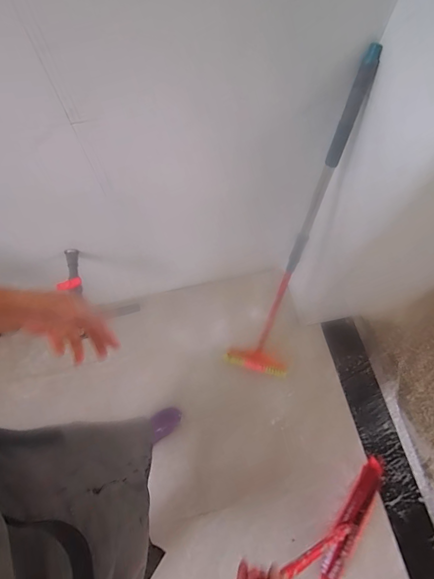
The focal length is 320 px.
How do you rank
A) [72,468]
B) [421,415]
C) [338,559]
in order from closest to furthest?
1. [72,468]
2. [338,559]
3. [421,415]

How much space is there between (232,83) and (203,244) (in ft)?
1.74

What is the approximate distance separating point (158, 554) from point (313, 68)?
133.0cm

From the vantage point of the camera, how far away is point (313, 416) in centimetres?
120.3

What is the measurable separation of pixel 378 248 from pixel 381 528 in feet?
3.19

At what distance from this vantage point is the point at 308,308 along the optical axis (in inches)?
49.84

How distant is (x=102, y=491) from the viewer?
597mm

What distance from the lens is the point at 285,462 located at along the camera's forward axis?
116.8 cm

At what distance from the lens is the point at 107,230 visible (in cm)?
99.4

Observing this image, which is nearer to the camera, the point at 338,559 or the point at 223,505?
the point at 338,559

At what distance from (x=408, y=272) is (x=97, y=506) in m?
1.18

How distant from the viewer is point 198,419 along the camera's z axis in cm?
125.6

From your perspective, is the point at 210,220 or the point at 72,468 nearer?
the point at 72,468

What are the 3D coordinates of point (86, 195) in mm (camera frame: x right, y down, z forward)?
(-363, -261, 879)

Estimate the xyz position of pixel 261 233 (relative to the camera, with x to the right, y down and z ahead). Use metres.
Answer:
(0.159, -0.201, 1.125)

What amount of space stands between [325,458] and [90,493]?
0.88 m

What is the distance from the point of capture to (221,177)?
0.92 meters

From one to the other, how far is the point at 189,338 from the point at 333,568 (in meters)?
0.87

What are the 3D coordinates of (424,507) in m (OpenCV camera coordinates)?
(0.742, 0.781, 1.132)

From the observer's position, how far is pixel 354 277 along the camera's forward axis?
1164 mm

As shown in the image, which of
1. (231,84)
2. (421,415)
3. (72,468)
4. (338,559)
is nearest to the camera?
(72,468)

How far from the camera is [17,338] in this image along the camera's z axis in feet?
4.26

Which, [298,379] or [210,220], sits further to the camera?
[298,379]
